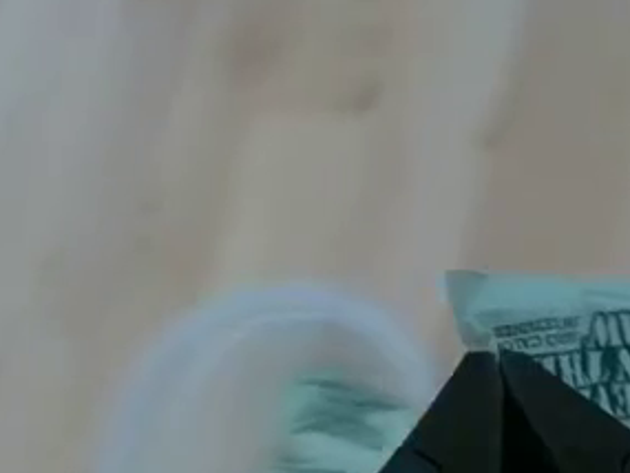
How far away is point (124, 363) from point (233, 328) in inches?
1.75

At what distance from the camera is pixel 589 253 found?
20.7cm

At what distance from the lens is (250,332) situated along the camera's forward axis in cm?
24.9

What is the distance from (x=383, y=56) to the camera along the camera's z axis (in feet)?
0.86

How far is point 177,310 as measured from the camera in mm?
265

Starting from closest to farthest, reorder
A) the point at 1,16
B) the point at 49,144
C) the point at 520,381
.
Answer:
the point at 520,381 → the point at 49,144 → the point at 1,16

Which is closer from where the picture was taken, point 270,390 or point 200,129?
point 270,390

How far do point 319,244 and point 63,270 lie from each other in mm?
110

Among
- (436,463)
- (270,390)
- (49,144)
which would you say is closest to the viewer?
(436,463)

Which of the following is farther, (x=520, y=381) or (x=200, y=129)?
(x=200, y=129)

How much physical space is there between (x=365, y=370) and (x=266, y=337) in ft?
0.13

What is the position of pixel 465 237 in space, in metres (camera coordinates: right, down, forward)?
(0.049, 0.000, 0.226)

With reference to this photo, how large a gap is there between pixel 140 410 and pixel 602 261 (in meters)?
0.16

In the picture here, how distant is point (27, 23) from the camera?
0.36 metres

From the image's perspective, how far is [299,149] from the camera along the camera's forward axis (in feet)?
0.87

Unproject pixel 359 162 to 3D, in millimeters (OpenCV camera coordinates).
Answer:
(16, -26, 253)

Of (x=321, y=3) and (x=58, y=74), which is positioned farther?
(x=58, y=74)

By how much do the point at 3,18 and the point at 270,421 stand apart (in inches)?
9.94

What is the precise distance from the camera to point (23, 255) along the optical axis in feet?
1.01

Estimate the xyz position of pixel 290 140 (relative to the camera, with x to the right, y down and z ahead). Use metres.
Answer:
(-0.008, -0.035, 0.269)

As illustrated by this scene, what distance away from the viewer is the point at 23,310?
297 millimetres

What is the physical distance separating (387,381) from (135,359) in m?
0.10

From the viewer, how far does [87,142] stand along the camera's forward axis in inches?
12.38
